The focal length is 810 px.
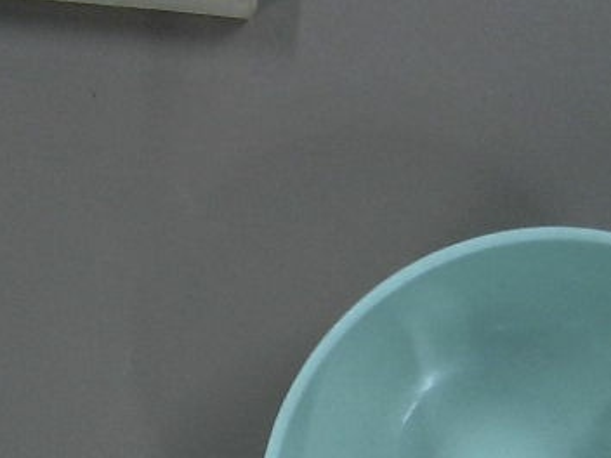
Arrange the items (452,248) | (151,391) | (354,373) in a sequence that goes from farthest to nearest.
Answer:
(151,391)
(354,373)
(452,248)

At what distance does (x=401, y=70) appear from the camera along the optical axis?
240 millimetres

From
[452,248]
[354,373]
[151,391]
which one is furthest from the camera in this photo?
[151,391]

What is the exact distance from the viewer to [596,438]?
23.3 centimetres

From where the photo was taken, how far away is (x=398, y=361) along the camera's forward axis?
0.227 meters

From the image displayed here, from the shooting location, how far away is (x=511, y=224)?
0.788ft

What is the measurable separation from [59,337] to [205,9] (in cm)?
10.2

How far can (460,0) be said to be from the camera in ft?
0.793

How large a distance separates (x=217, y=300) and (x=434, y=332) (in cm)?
6.3

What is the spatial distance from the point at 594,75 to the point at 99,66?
144 millimetres

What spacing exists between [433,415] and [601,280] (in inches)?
2.56

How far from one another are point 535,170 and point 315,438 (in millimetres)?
103

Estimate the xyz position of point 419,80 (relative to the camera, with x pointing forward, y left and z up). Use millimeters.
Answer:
(240, -33, 43)

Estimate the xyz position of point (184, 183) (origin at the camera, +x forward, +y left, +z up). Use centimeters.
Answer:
(23.5, 3.5, 1.3)

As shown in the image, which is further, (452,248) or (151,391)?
(151,391)

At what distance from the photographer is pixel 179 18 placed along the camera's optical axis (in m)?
0.237

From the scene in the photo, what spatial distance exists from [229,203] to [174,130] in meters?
0.026

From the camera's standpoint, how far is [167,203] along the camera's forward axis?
0.771ft

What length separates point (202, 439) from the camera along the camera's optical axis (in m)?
0.233

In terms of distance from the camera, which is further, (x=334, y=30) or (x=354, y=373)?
(x=334, y=30)

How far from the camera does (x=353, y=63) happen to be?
0.239 metres

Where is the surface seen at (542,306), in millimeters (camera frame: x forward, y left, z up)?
(217, -64, -21)

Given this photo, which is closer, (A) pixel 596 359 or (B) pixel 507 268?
(B) pixel 507 268
